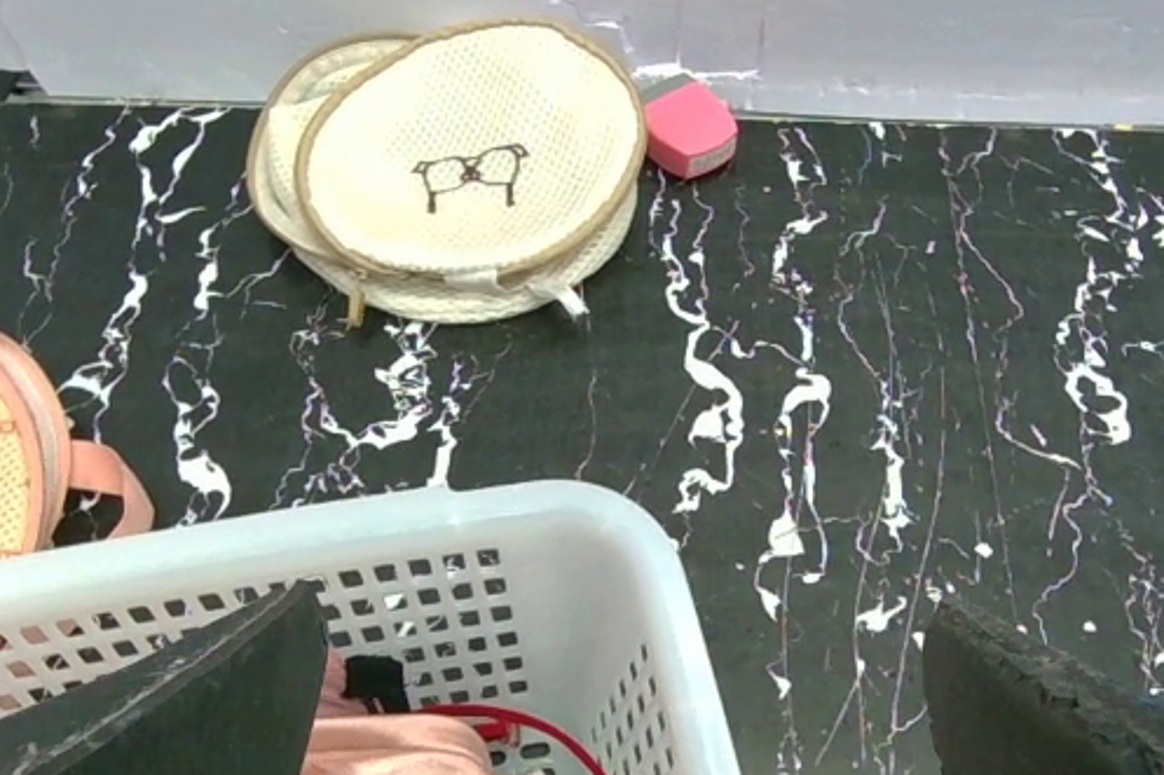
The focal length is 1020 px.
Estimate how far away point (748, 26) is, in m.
0.523
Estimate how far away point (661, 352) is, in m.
0.457
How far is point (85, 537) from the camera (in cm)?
40.3
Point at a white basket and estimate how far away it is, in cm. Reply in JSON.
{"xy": [514, 586], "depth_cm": 31.4}
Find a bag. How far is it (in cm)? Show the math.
Position in the image: (446, 146)
Endpoints: (251, 188), (639, 161)
Apparent span = sqrt((639 - 251)^2 + (188 - 161)^2) = 389 px
Real span: about 18.7 cm
Depth = focal length * real span / apparent span = 1020 * 18.7 / 389 = 49.0 cm
